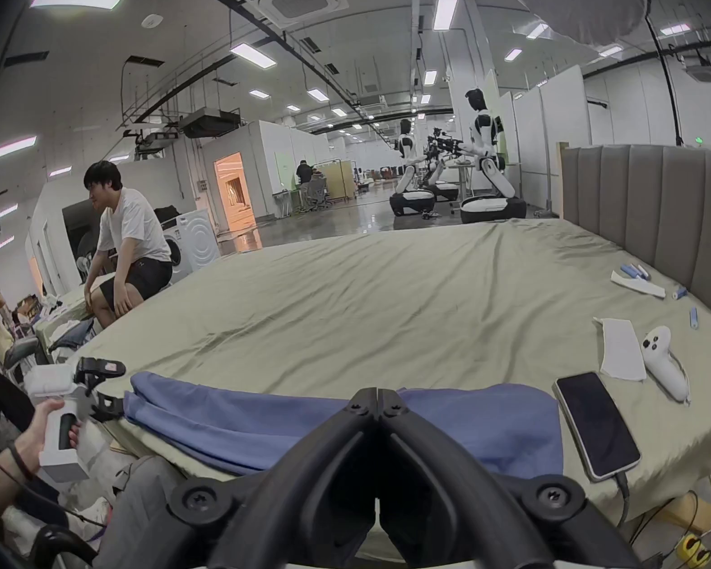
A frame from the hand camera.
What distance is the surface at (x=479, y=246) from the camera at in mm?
About 772 millimeters.

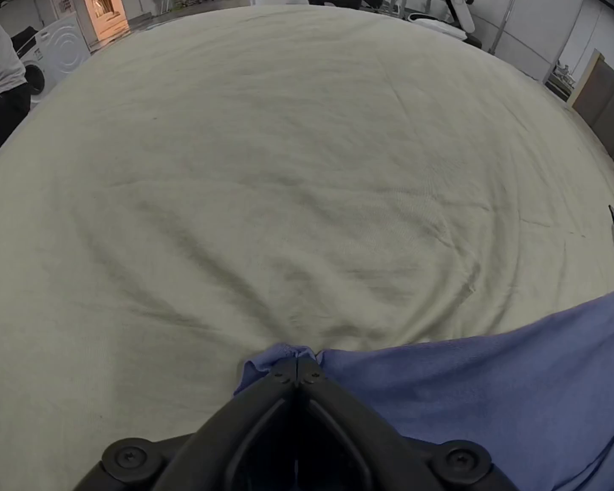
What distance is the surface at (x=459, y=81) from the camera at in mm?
About 237 millimeters.

